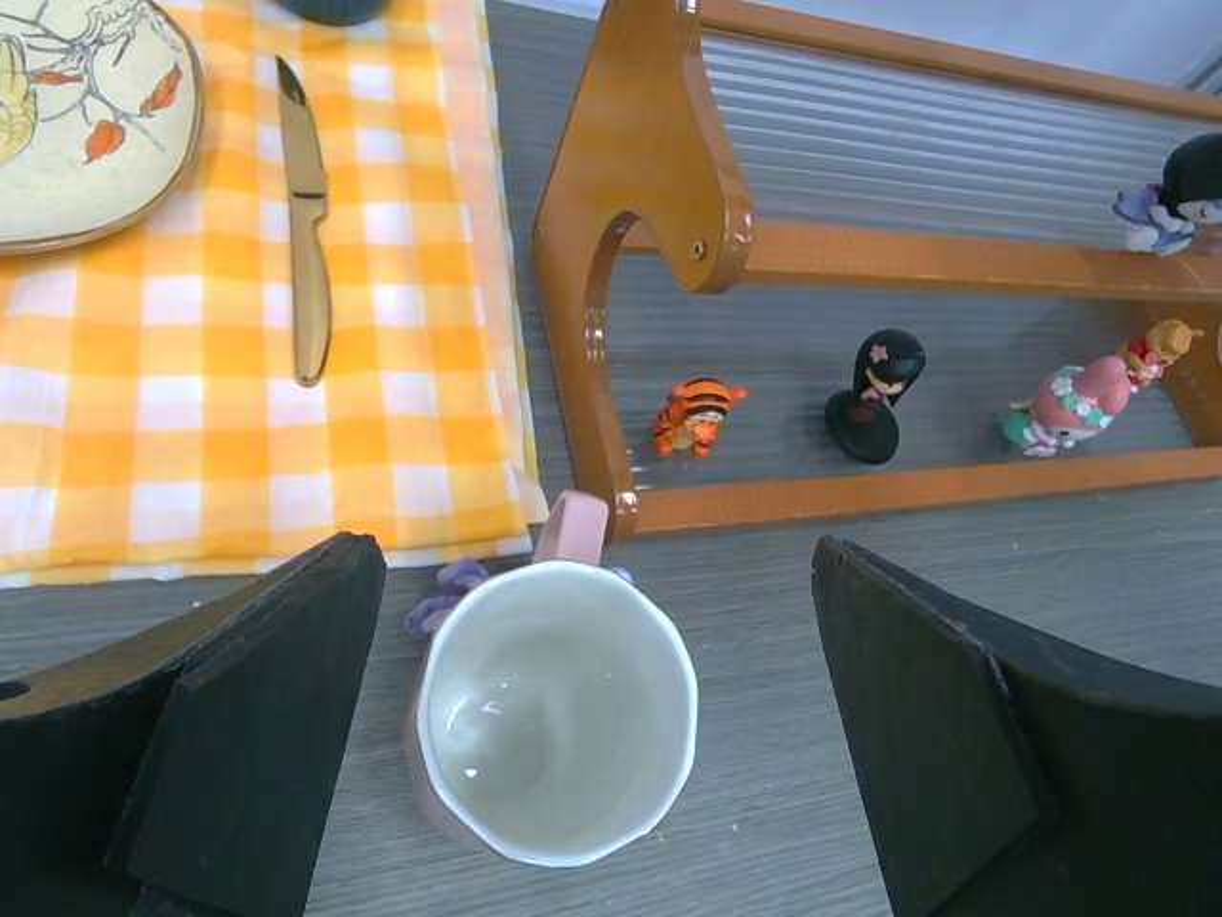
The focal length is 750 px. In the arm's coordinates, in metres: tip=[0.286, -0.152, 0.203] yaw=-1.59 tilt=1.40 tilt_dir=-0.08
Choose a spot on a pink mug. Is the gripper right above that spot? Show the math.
Pink mug: at (548, 726)
Where the gripper would land: (460, 718)
Offset right in the image ≈ 0.035 m
Offset up in the image ≈ -0.001 m
Image right, in the arm's axes = (cos(yaw), sin(yaw)) = (cos(-1.59), sin(-1.59)) = (-0.019, -1.000)
Image up, in the arm's axes = (-sin(yaw), cos(yaw)) = (1.000, -0.019)
Move = offset right · image right + offset up · image up = 0.035 · (-0.019, -1.000) + (-0.001) · (1.000, -0.019) = (-0.002, -0.035) m
Goal = tip + move = (0.286, -0.152) + (-0.002, -0.035) = (0.284, -0.187) m
Length of the move = √((-0.002)² + (-0.035)²) = 0.035 m
Lined up (within 0.02 m)? 0.035 ≥ 0.02, so no
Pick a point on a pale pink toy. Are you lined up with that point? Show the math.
Pale pink toy: at (1075, 405)
Where the gripper would land: (460, 718)
Offset right in the image ≈ 0.310 m
Offset up in the image ≈ 0.168 m
Image right, in the arm's axes = (cos(yaw), sin(yaw)) = (cos(-1.59), sin(-1.59)) = (-0.019, -1.000)
Image up, in the arm's axes = (-sin(yaw), cos(yaw)) = (1.000, -0.019)
Move = offset right · image right + offset up · image up = 0.310 · (-0.019, -1.000) + 0.168 · (1.000, -0.019) = (0.162, -0.313) m
Goal = tip + move = (0.286, -0.152) + (0.162, -0.313) = (0.448, -0.465) m
Length of the move = √(0.162² + (-0.313)²) = 0.352 m
Lined up (within 0.02 m)? 0.352 ≥ 0.02, so no
